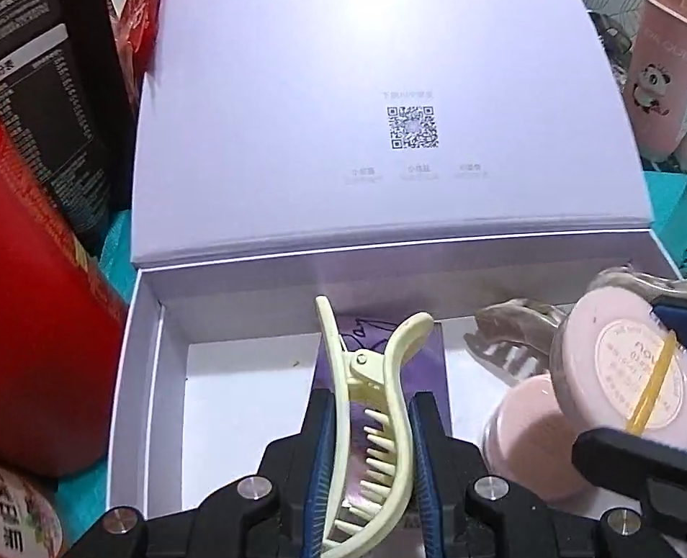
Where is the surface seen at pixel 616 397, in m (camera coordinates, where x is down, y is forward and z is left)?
(0.029, 0.092, -0.067)

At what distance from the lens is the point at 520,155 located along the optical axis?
0.164 metres

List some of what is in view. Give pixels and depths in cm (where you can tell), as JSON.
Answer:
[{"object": "box lid", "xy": [384, 76], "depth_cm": 16.6}, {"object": "purple card", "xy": [434, 350]}, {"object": "open lavender box", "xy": [138, 392], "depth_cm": 13.9}]

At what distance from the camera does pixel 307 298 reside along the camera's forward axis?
177 millimetres

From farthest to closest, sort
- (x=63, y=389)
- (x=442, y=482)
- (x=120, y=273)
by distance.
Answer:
(x=120, y=273)
(x=63, y=389)
(x=442, y=482)

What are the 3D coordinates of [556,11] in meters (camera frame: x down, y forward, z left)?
(-0.139, 0.178, -0.107)

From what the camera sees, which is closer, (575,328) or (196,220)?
(575,328)

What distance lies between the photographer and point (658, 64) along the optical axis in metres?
0.238

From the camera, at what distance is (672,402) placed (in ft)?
0.301

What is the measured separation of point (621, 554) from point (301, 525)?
2.27 inches

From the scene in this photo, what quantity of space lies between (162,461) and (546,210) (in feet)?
0.579

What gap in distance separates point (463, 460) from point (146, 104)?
6.81 inches

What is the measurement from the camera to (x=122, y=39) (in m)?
0.182

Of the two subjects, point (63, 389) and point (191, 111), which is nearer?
point (63, 389)

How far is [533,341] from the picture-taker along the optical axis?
16.4 cm

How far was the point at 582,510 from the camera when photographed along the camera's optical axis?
143 millimetres

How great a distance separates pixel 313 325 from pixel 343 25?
13.3 cm

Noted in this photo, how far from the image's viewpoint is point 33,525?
11.3cm
